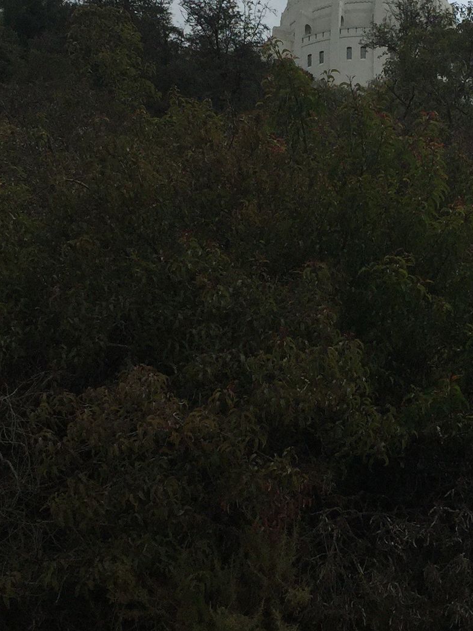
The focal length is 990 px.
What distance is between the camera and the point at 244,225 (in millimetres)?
5629

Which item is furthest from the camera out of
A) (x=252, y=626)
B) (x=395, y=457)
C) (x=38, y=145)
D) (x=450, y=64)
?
(x=450, y=64)

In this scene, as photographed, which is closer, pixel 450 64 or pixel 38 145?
pixel 38 145

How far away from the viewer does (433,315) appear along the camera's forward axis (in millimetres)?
5619

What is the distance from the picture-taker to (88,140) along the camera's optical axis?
6.77 metres

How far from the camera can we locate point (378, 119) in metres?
6.34

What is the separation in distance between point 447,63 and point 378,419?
13.7 metres

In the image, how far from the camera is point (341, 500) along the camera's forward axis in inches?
208

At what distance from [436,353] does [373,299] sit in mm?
491

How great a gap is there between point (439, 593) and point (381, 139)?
9.29 feet

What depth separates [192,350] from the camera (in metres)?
5.14

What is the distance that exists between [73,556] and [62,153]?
3.06 metres

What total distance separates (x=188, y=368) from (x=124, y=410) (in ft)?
1.23

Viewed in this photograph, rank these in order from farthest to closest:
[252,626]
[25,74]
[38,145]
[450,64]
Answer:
[25,74], [450,64], [38,145], [252,626]

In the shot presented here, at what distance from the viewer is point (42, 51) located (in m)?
25.8

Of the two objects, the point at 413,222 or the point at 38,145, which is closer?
the point at 413,222

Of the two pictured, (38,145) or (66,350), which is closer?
(66,350)

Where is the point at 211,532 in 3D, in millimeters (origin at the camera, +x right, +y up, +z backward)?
(-116, -1061, -4969)

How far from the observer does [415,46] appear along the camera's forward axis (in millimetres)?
17593

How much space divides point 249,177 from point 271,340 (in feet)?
4.04

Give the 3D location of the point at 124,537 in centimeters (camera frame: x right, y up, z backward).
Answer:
(-52, -105, -486)

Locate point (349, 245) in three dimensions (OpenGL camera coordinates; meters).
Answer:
(0.68, 0.43, -5.90)

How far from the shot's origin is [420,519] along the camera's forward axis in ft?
17.4
